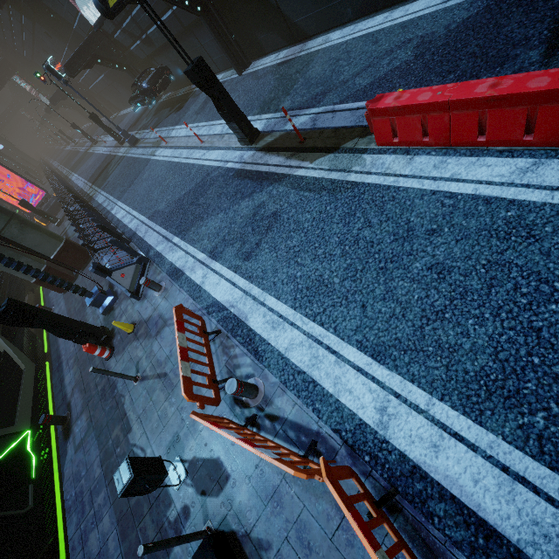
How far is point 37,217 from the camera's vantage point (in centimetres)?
2261

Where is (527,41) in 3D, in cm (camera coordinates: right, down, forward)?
(424, -406, 477)

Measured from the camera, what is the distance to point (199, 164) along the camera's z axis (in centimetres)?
1058

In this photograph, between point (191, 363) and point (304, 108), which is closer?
point (191, 363)

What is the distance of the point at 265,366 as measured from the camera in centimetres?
470

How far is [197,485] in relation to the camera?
14.4 feet

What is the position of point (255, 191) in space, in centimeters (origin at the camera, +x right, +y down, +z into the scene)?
(-64, -234, 745)

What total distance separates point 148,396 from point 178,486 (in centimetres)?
206

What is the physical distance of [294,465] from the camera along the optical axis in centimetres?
309

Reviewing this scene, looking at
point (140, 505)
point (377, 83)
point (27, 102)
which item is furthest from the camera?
point (27, 102)

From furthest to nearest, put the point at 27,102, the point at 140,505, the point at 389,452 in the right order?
the point at 27,102
the point at 140,505
the point at 389,452

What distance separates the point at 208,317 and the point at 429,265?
4.40 m

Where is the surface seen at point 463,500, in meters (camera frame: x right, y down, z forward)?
(1.78, 2.14, 2.71)

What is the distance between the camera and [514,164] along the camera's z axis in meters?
3.94

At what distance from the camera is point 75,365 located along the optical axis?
8.66 meters

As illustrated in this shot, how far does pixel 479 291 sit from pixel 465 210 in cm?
130

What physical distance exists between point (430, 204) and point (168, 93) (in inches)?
899

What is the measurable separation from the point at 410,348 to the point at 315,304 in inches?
64.2

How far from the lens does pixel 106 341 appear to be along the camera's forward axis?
26.0 ft

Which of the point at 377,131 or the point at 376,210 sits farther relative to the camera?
the point at 377,131

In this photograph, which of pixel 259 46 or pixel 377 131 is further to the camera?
pixel 259 46

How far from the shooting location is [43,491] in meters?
6.54

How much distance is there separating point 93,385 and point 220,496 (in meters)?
5.36
